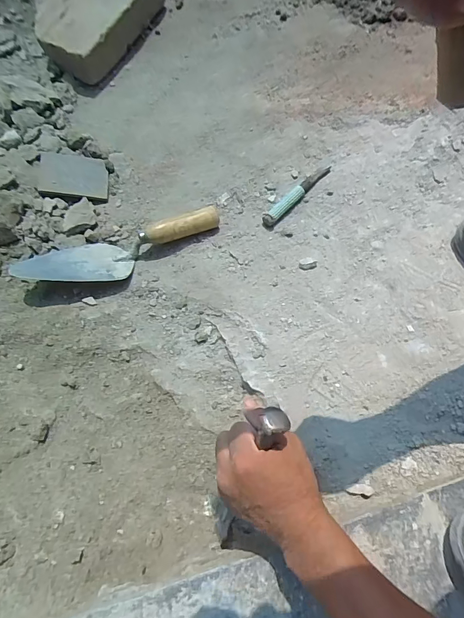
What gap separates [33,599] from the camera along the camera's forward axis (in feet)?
1.433

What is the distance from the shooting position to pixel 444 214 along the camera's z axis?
60.7cm

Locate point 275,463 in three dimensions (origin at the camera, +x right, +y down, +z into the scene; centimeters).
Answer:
(3.6, 12.8, 31.3)

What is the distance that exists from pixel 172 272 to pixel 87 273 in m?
0.125

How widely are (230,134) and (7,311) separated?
1.650ft

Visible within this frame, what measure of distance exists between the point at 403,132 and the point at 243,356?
1.693ft

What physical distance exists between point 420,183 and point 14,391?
710 millimetres

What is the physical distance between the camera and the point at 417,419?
0.477 metres

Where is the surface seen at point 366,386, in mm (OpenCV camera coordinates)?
(177, 102, 497)

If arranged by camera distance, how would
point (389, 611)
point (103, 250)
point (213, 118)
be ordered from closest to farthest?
point (389, 611) → point (103, 250) → point (213, 118)

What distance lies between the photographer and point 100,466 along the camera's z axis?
1.623 feet

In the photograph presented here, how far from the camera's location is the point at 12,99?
0.731 metres

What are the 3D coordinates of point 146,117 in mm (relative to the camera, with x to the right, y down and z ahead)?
(-177, -397, 779)

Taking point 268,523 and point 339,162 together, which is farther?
point 339,162

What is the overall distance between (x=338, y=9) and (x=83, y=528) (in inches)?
44.79

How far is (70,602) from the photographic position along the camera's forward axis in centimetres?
43.3

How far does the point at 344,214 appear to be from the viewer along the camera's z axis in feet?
2.021

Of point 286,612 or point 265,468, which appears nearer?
point 265,468

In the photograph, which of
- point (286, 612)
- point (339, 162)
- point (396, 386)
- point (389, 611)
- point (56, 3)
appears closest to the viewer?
point (389, 611)

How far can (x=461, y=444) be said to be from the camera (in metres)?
0.457

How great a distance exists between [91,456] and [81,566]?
0.399 ft

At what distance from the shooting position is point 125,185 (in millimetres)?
687
